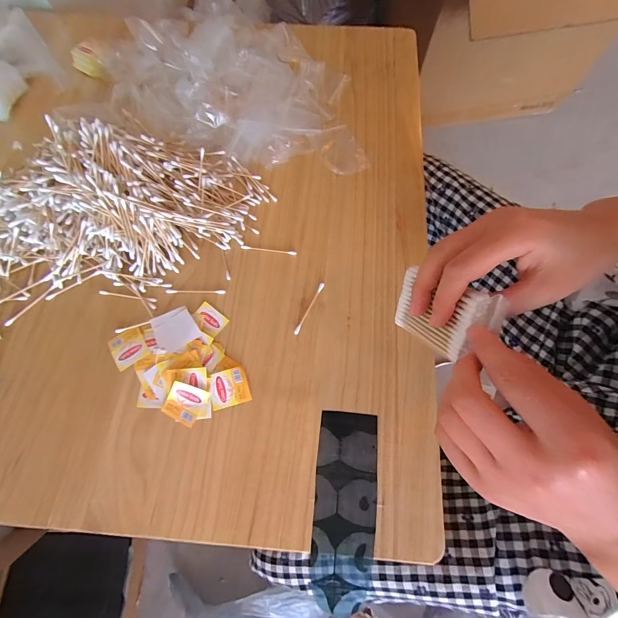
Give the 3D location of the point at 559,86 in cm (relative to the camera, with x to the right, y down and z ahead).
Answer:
(98.3, -87.2, 120.5)

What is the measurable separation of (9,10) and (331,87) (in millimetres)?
554

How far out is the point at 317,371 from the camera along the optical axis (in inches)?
13.67

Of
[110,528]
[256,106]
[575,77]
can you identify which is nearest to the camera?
[110,528]

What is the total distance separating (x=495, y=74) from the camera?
1.06 m

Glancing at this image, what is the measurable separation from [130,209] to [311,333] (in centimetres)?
25.3

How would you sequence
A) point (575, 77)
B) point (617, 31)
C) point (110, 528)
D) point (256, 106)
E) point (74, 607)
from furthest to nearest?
point (575, 77), point (617, 31), point (74, 607), point (256, 106), point (110, 528)

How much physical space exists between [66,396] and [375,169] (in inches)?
18.97

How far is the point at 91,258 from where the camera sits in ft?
1.26

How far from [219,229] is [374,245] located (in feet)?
0.66

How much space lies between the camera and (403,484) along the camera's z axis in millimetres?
311

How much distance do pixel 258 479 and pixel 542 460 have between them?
0.25 metres

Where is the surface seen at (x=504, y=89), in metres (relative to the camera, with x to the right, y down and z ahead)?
(0.718, -0.805, 1.126)

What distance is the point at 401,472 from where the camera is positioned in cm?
31.5

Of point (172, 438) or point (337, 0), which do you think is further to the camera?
point (337, 0)

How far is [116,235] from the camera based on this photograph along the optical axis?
359 millimetres

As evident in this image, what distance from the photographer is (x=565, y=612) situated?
9.94 inches

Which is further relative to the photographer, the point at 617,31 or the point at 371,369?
the point at 617,31

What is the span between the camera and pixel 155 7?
4.349 ft

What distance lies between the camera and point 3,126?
48.4 cm

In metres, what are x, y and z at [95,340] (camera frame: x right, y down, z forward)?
(-0.252, 0.037, 0.363)

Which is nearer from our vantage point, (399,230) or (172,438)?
(172,438)

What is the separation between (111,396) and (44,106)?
0.50 m
